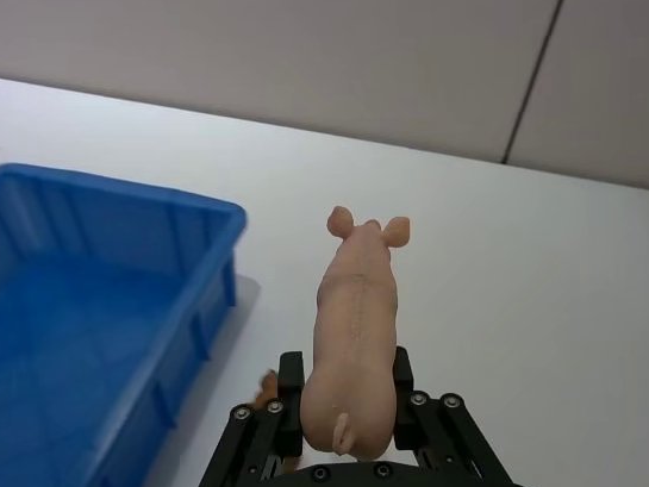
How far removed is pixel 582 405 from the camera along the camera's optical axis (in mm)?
293

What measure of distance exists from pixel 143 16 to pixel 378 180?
30.6 centimetres

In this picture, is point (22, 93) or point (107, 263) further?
point (22, 93)

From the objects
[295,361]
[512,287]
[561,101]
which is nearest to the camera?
[295,361]

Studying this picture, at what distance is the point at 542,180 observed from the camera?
18.49 inches

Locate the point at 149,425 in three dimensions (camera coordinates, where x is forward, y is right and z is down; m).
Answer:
(0.235, -0.088, 0.091)

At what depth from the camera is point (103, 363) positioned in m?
0.289

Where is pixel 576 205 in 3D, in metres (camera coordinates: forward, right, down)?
(0.443, 0.241, -0.036)

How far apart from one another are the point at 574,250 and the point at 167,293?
333mm

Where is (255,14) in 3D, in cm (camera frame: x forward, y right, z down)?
(46.7, -6.9, -22.8)

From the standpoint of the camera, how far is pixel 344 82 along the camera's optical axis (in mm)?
488

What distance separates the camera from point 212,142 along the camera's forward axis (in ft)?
1.618

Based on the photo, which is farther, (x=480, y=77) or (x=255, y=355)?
(x=480, y=77)

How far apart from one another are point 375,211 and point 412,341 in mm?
139

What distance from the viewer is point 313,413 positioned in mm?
137

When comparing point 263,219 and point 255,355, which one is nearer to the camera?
point 255,355

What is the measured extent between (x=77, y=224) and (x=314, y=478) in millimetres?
289

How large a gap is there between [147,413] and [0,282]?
17.6 cm

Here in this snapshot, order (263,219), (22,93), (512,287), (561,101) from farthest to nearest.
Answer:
(22,93)
(561,101)
(263,219)
(512,287)

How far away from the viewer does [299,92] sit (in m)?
0.508

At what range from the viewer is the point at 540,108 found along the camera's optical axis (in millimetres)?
455

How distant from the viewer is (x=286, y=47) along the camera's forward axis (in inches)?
18.92

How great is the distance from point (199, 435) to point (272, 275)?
131 millimetres
